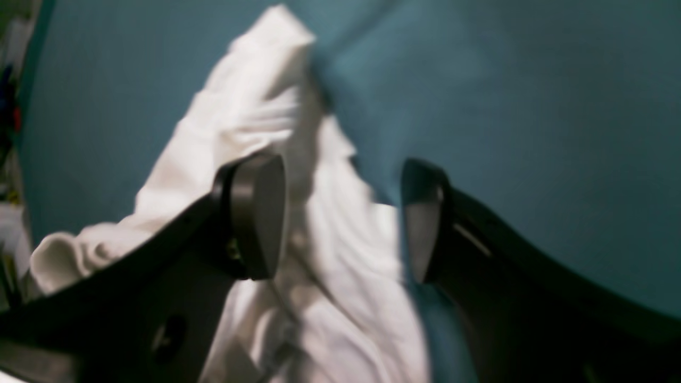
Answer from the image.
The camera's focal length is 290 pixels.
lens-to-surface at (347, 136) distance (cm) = 11.7
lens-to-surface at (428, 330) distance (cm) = 10.0
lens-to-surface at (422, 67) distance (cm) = 10.4
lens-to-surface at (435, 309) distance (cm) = 9.8
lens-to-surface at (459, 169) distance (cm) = 10.0
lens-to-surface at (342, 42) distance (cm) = 12.1
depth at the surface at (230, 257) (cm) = 8.4
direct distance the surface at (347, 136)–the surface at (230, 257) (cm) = 6.3
